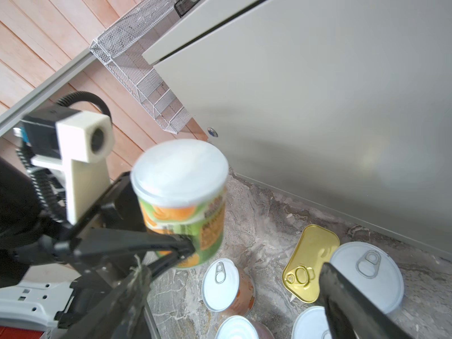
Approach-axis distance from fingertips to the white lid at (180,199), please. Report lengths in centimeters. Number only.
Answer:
4.5
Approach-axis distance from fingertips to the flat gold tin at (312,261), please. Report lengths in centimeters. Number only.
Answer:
12.5
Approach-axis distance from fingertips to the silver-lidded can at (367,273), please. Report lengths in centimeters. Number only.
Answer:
8.5
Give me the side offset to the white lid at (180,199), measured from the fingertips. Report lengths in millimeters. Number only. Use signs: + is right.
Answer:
-34
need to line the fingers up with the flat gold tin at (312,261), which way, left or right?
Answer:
right
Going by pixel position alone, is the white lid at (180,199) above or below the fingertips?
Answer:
above
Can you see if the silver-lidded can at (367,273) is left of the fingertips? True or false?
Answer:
false
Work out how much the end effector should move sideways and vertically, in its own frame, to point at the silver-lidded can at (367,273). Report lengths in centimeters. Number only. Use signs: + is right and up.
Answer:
[16.5, -12.2]
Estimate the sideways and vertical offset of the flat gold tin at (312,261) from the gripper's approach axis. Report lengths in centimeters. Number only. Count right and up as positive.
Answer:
[11.9, -15.4]
